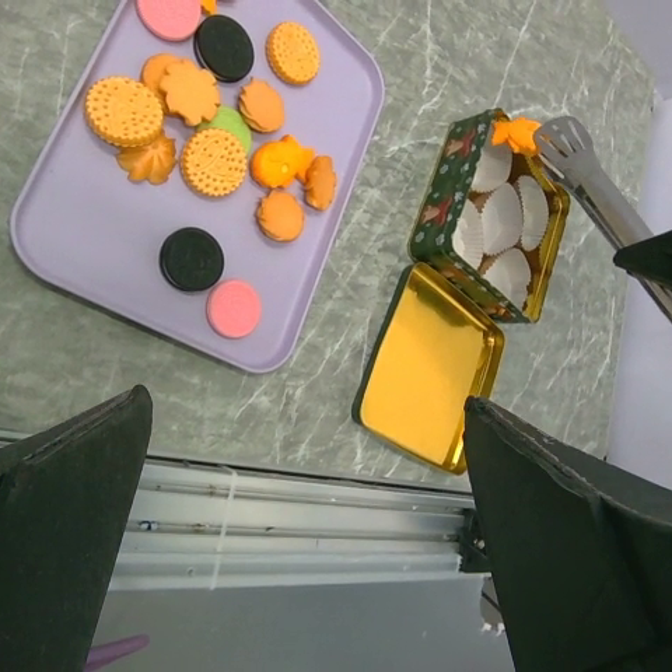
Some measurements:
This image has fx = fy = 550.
### Which of the black cookie at pixel <224, 49> and the purple tray at pixel <91, 230> is closer to the fingertips?
My pick is the purple tray.

### How far should the end effector advance along its axis to be level with the pink cookie at pixel <171, 20> in cm?
Around 33.3 cm to go.

### Relative to my fingertips, how far to the side is the pink cookie at pixel <171, 20> in cm?
10.8 cm left to line up with the pink cookie at pixel <171, 20>.

